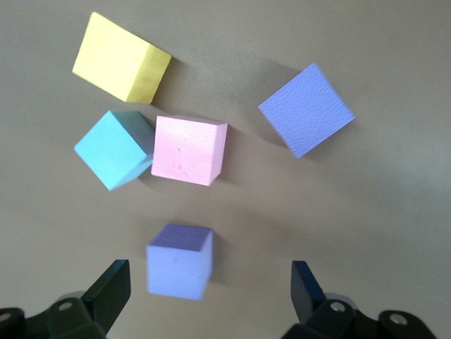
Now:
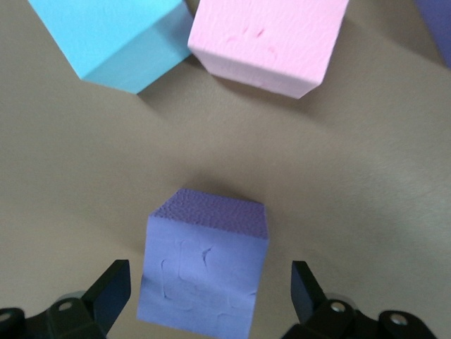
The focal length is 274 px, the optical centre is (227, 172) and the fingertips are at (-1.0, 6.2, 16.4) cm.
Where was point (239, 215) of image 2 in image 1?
[193, 239]
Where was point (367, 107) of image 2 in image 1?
[256, 173]
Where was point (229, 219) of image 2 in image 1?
[187, 242]
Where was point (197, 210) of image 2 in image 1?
[171, 238]
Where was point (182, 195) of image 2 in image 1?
[166, 229]
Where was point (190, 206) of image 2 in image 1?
[168, 236]
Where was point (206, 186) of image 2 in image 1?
[180, 221]
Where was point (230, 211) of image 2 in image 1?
[189, 237]
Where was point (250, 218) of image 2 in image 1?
[199, 240]
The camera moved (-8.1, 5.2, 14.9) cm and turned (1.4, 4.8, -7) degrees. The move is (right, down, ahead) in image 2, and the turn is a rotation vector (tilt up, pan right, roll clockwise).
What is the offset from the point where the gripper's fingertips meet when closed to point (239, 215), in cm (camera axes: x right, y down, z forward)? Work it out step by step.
Match in image 1: (193, 239)
Lens distortion: small
Corrected for the turn = (193, 239) rotated by (-1.4, -4.8, 7) degrees = (161, 241)
Shift in x = 161 - 239 = -78 px
Pixels from centre = 161 - 227 = -66 px
Depth = (focal length × move right - pixels from centre × move ahead) / shift = (274 × (-8.1) - (-66) × 14.9) / (-78) = (-2219.4 - (-983.4)) / (-78) = -1236 / (-78) = 15.8 cm
Right of the camera = (x - centre x) × depth / focal length = (239 - 227) × 15.8 / 274 = 0.7 cm
Down from the camera = (y - centre y) × depth / focal length = (215 - 172) × 15.8 / 274 = 2.5 cm
From the fingertips = (right, down, depth) - fingertips = (0.7, 2.5, 15.8) - (-1.0, 6.2, 16.4) = (1.7, -3.7, -0.6) cm
Would the fingertips close on that exact spot? no
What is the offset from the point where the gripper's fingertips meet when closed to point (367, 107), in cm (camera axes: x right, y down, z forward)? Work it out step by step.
Match in image 1: (256, 173)
Lens distortion: small
Corrected for the turn = (256, 173) rotated by (-1.4, -4.8, 7) degrees = (232, 182)
Shift in x = 232 - 367 = -135 px
Pixels from centre = 232 - 227 = 5 px
Depth = (focal length × move right - pixels from centre × move ahead) / shift = (274 × (-8.1) - 5 × 14.9) / (-135) = (-2219.4 - 74.5) / (-135) = -2293.9 / (-135) = 17.0 cm
Right of the camera = (x - centre x) × depth / focal length = (367 - 227) × 17.0 / 274 = 8.7 cm
Down from the camera = (y - centre y) × depth / focal length = (107 - 172) × 17.0 / 274 = -4.0 cm
From the fingertips = (right, down, depth) - fingertips = (8.7, -4.0, 17.0) - (-1.0, 6.2, 16.4) = (9.7, -10.2, 0.6) cm
Would the fingertips close on that exact spot? no
